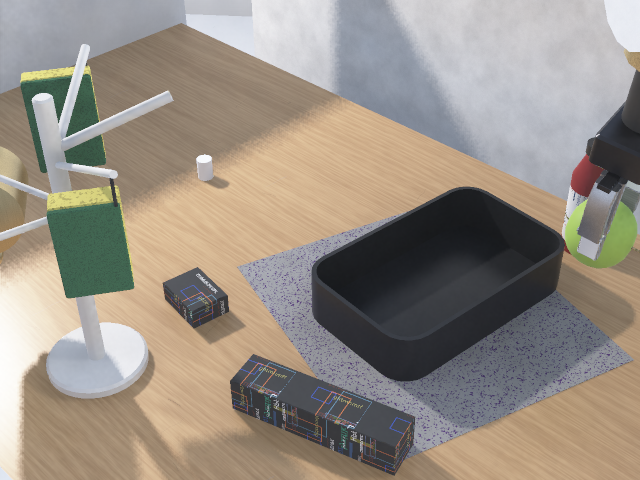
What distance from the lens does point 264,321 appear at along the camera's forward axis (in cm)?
109.8

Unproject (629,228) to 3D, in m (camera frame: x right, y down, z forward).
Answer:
(0.314, -0.012, 0.960)

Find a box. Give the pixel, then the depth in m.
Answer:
[196,297], 1.092 m

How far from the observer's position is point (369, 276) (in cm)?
115.5

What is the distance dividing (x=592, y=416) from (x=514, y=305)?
161 mm

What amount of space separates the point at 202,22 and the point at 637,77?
2.68m

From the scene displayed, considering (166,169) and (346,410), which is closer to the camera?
(346,410)

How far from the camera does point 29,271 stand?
117.6cm

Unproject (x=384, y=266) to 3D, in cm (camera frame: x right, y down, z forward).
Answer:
(8.0, 3.3, 117.0)

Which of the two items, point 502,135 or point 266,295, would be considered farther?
point 502,135

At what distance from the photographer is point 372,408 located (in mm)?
931

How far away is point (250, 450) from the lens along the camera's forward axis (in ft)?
3.10

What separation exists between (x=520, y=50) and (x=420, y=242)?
1.439 ft

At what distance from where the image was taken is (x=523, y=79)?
148.9 cm

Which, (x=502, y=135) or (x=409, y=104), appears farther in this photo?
(x=409, y=104)

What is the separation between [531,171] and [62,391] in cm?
87.9

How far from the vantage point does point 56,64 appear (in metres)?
1.60

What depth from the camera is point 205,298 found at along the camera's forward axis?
1090mm
